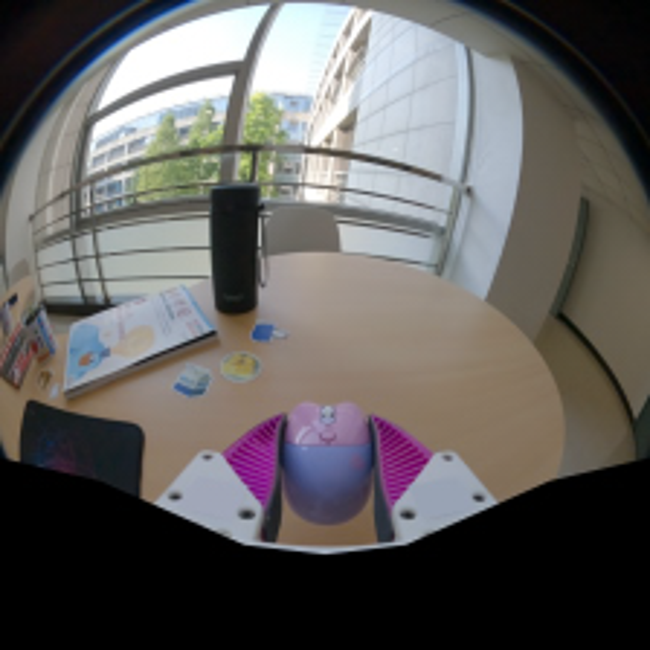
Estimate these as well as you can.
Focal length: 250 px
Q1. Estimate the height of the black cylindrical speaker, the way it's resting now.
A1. 205 mm

